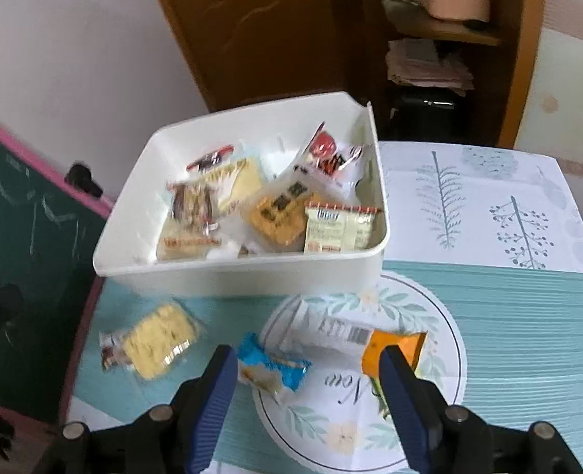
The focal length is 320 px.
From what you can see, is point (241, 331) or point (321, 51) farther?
point (321, 51)

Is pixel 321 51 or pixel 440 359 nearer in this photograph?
pixel 440 359

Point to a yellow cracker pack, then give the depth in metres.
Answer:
(158, 340), 0.294 metres

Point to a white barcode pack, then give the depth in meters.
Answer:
(333,329), 0.265 meters

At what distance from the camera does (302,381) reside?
26.8cm

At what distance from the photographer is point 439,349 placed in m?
0.253

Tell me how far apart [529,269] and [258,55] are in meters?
1.403

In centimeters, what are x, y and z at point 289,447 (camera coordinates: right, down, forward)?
(-0.4, 18.5, 23.4)

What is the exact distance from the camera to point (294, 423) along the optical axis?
0.808 ft

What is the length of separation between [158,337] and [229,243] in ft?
0.416

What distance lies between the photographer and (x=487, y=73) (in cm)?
70.0

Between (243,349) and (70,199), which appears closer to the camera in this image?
(243,349)

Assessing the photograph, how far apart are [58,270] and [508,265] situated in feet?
2.472

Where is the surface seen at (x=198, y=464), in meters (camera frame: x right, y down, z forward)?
(-0.025, 0.058, 0.063)

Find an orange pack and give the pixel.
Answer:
(378,345)

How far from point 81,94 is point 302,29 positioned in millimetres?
908

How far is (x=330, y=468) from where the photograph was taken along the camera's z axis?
215mm

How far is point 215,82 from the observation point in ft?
4.707

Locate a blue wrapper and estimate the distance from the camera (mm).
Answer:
(271, 371), 256 mm

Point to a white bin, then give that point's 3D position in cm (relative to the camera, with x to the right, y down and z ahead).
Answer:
[245,281], at (-4.3, 4.1, 29.2)

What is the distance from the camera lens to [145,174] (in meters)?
0.406

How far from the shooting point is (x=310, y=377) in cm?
26.8
